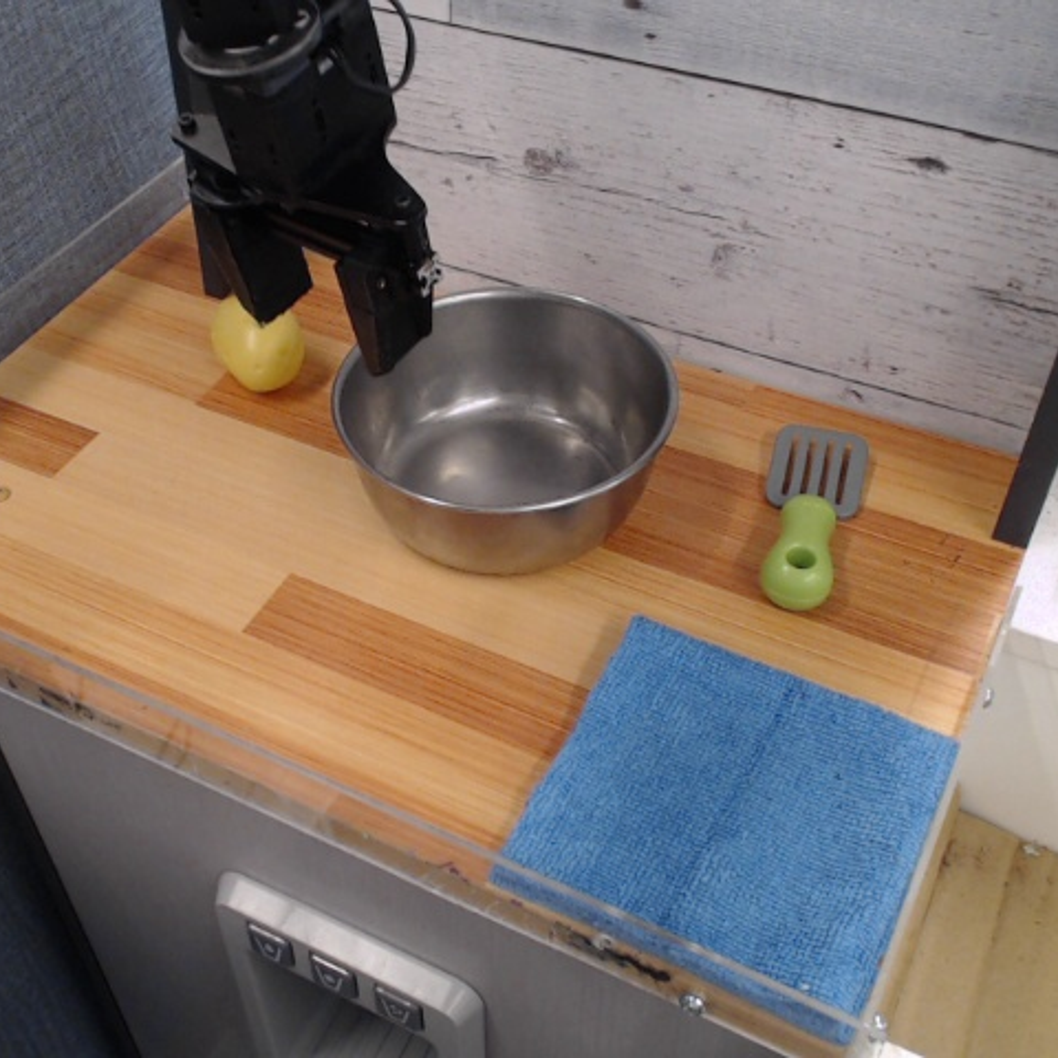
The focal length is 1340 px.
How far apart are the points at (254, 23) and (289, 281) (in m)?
0.117
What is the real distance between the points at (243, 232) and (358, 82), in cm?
7.0
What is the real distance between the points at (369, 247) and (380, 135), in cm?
3.9
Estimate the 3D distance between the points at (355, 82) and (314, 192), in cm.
3.5
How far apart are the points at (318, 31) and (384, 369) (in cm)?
10.4
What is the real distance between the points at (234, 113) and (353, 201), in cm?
4.2
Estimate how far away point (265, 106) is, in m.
0.372
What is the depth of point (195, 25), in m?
0.361
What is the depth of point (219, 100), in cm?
38.5
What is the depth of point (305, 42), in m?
0.364
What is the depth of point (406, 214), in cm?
37.7
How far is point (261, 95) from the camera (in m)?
0.370
